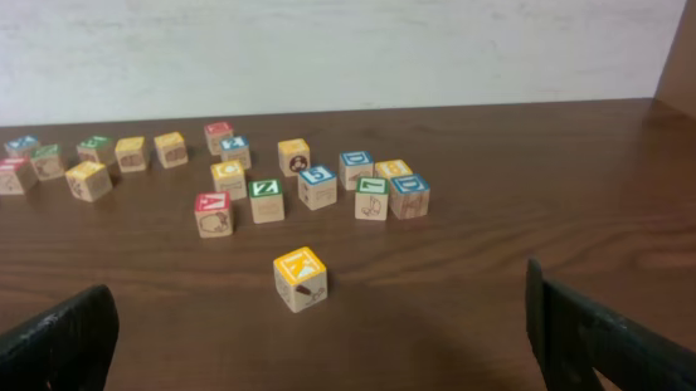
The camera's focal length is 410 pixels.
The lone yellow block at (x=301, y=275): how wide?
About 1.6 inches
